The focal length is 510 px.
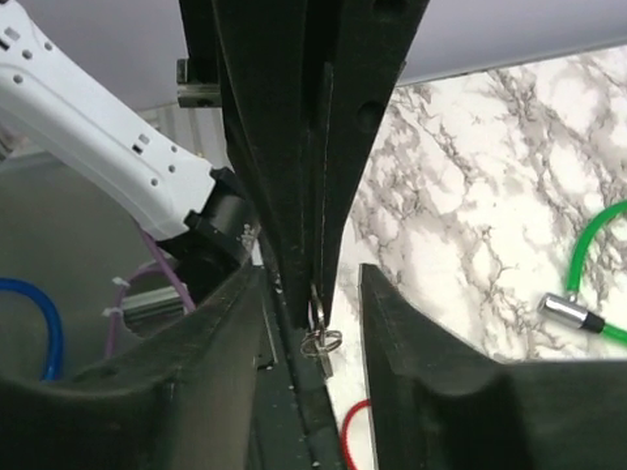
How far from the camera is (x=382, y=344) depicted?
8.9cm

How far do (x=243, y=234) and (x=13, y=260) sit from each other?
0.30 meters

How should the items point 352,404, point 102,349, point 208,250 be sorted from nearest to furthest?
point 208,250
point 352,404
point 102,349

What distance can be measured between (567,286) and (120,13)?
1.855ft

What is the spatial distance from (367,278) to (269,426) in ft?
1.22

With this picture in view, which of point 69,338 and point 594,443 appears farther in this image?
point 69,338

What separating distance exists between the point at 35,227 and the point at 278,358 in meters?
0.32

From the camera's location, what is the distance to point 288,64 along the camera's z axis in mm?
127

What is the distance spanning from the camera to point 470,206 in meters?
0.58

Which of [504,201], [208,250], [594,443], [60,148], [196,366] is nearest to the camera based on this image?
[594,443]

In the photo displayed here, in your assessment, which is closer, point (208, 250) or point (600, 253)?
point (208, 250)

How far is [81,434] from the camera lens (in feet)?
0.14

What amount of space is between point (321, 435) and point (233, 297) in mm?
383

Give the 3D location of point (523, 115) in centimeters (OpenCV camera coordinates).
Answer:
(27.7, -15.8, 65.9)

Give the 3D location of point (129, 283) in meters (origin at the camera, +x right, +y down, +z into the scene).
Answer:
(-0.190, 0.050, 0.541)

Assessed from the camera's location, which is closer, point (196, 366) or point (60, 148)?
point (196, 366)

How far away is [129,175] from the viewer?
378 mm

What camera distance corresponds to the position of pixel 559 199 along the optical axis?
0.58 meters

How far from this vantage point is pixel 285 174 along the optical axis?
14.9cm

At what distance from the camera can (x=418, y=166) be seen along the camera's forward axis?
0.62 m

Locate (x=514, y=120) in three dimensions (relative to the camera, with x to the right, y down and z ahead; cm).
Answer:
(26.3, -15.0, 65.6)

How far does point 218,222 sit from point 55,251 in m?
0.26

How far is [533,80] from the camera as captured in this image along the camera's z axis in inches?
27.37
